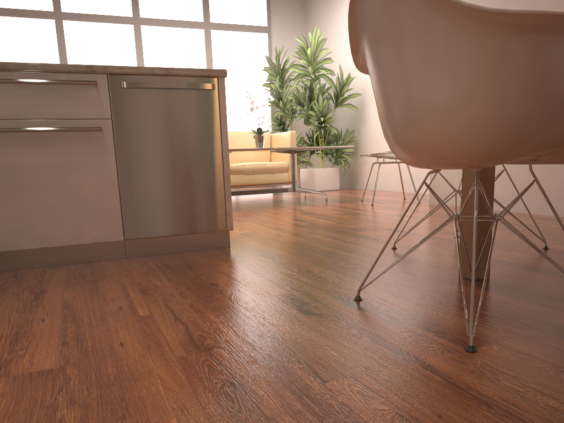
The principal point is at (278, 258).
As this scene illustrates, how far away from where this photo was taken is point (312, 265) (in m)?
2.09

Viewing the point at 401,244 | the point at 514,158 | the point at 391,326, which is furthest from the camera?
the point at 401,244

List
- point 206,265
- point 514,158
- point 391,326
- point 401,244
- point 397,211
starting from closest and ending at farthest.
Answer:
point 514,158, point 391,326, point 206,265, point 401,244, point 397,211

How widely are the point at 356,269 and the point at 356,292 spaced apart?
340 mm

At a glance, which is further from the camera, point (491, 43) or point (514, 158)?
point (514, 158)

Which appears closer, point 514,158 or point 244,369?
point 244,369

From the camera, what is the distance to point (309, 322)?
136 centimetres

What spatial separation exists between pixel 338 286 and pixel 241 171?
438cm

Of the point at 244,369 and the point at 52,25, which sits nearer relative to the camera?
the point at 244,369

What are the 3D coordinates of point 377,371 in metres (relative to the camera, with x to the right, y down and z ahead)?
(0.21, 0.24, 1.04)

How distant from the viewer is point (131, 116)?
7.50ft

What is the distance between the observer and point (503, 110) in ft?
3.54

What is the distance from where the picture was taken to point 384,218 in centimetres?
352

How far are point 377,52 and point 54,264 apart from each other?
5.78 ft

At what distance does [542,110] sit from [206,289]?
1.17 m

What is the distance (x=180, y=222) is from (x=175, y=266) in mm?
367

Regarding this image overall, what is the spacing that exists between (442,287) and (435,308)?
0.83ft

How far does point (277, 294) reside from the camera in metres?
1.66

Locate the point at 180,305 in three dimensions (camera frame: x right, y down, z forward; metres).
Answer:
(-0.31, 0.15, 1.57)

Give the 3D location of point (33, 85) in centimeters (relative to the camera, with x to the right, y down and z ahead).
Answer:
(-106, -76, 211)

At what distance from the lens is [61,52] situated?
21.6 feet

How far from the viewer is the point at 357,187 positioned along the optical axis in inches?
273

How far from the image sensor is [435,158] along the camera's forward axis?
122cm
